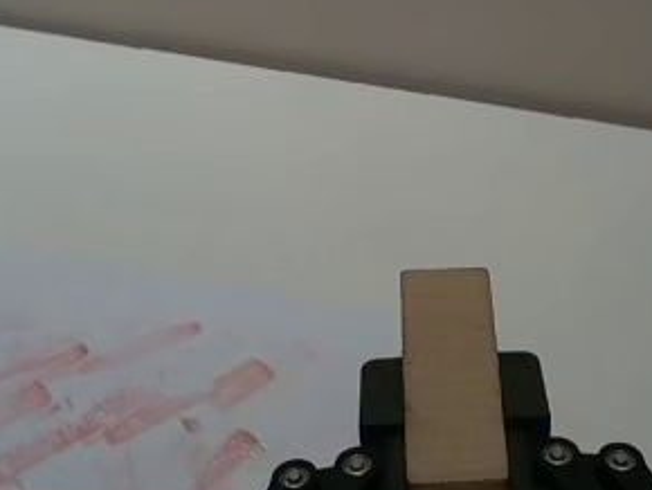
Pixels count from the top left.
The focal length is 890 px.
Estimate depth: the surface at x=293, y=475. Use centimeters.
15.0cm
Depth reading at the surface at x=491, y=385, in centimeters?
15.6cm
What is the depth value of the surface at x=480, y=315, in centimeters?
16.3cm
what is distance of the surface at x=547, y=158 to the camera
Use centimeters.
37.6cm
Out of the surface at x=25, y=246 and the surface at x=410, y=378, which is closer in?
The surface at x=410, y=378
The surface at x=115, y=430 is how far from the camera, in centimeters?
30.0cm
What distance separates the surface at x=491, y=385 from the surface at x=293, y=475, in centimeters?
3.7cm
